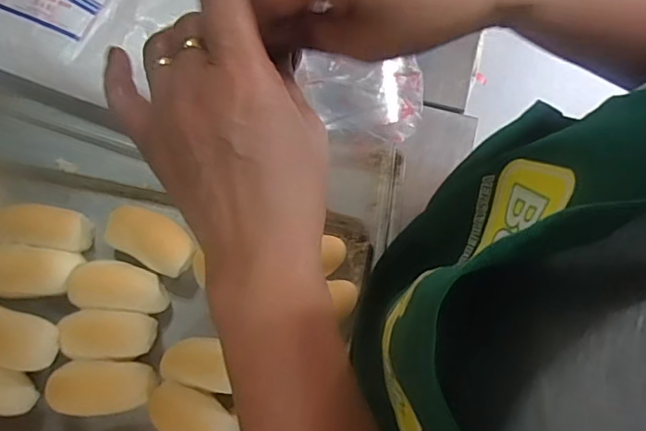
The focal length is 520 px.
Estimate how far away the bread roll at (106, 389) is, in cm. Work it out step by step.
Opposite edges: (44, 388), (152, 388)
Real size ≈ 8.6 cm
Size in pixels = 152 − 44 = 108 px
Distance from the camera = focal length × real size / size in pixels = 520 × 8.6 / 108 = 41.4 cm
